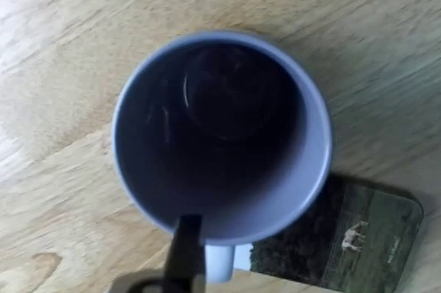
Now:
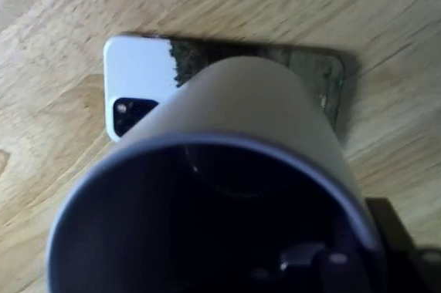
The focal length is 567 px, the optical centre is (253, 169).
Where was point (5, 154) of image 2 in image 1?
[57, 258]
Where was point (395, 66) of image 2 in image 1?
out of view
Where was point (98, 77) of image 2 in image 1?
hidden
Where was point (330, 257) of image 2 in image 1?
on the gripper
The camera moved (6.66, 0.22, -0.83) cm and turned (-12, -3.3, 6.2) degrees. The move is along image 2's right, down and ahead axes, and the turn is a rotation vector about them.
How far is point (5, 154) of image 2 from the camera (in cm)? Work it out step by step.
In image 1: (57, 258)
Lens distortion: small
Corrected for the turn = (57, 258) rotated by (12, 3.3, -6.2) degrees = (99, 156)
Parallax in x = 99 − 5 = 94 px
Pixels from centre = 99 − 253 = -154 px
Depth = (focal length × move right − pixels from centre × move ahead) ÷ parallax = (567 × 6.66 − (-154) × (-0.83)) ÷ 94 = (3776.22 − 127.82) ÷ 94 = 3648.4 ÷ 94 = 38.8 cm
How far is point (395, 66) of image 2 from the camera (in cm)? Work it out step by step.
In image 1: out of view, so can't triangulate
Depth ≈ 35.8 cm
